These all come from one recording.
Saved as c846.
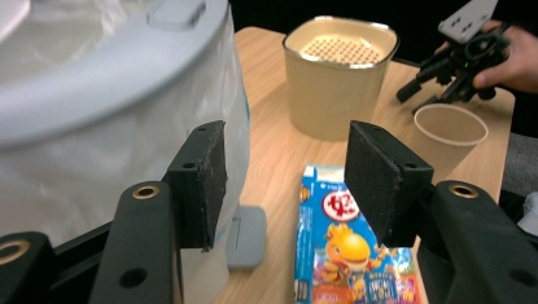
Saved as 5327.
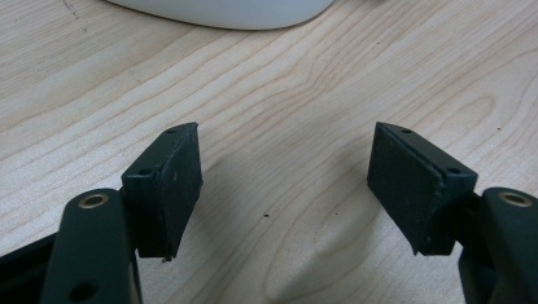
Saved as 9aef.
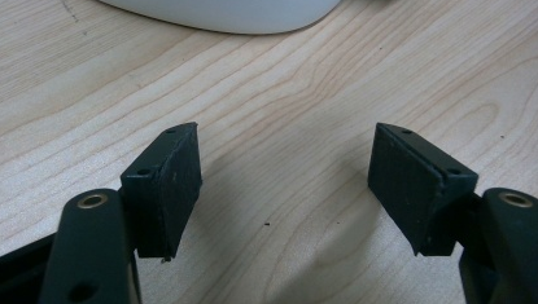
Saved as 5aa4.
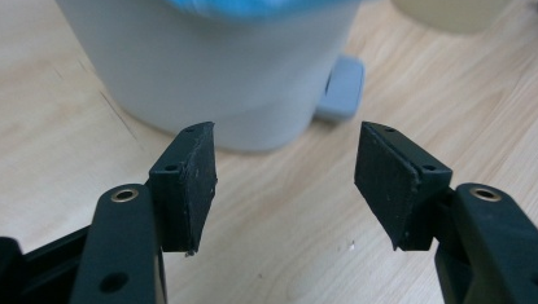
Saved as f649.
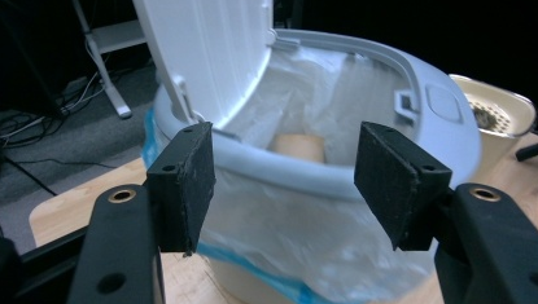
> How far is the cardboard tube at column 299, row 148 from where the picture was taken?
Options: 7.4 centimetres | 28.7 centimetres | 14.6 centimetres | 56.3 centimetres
28.7 centimetres
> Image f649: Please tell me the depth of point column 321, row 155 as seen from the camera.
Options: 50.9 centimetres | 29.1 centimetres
29.1 centimetres
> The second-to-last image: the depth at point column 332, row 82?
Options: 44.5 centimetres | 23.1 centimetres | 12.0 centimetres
23.1 centimetres
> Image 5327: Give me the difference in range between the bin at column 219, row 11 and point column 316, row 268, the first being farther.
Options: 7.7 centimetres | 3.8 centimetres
3.8 centimetres
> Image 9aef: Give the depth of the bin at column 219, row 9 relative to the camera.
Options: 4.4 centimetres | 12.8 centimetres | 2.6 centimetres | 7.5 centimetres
12.8 centimetres
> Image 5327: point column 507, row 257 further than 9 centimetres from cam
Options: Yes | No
No
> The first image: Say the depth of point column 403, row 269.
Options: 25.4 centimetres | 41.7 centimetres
25.4 centimetres
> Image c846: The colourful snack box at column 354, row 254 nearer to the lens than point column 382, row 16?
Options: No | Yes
Yes
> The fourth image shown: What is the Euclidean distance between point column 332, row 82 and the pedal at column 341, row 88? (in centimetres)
0.9 centimetres.
